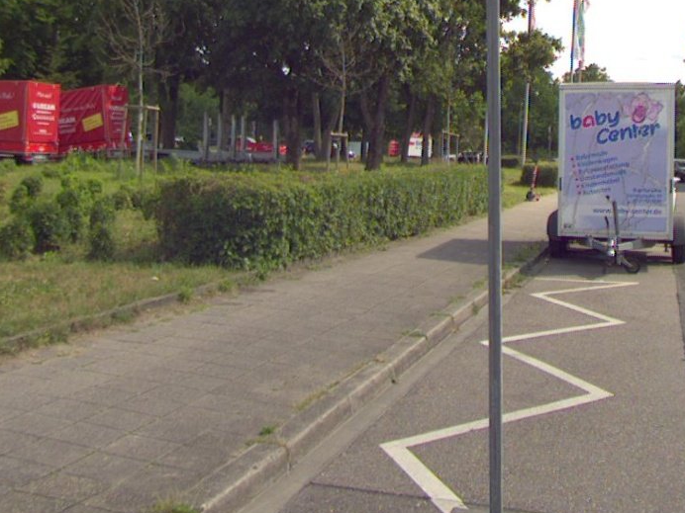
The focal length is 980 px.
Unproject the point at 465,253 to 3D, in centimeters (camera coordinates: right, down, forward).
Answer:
(171, -6, 1375)

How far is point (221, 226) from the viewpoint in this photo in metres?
10.1

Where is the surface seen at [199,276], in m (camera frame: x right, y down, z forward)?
(-1.32, 0.17, 9.18)

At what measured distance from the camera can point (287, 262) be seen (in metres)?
10.8

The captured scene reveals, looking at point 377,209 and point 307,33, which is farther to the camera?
point 307,33

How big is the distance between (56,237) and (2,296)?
278cm

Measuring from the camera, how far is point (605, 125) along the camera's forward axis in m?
13.5

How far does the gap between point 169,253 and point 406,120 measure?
176ft

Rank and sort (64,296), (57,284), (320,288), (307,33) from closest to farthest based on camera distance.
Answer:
1. (64,296)
2. (57,284)
3. (320,288)
4. (307,33)

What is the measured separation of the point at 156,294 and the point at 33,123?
1981 centimetres

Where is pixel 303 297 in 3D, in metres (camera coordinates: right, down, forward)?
(-0.36, 0.35, 8.99)

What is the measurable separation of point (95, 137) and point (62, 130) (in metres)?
1.11

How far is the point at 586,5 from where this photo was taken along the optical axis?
209ft

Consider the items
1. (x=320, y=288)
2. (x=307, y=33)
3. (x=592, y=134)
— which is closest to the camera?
(x=320, y=288)

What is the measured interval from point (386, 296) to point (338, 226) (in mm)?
2942

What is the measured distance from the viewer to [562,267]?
526 inches

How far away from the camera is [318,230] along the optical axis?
1158 cm

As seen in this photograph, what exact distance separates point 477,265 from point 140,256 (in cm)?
436

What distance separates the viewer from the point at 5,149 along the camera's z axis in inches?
1040

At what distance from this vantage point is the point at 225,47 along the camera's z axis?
3284 cm

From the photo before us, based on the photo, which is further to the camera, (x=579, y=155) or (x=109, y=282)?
(x=579, y=155)

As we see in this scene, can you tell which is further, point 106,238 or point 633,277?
point 633,277

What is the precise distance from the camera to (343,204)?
40.5 feet
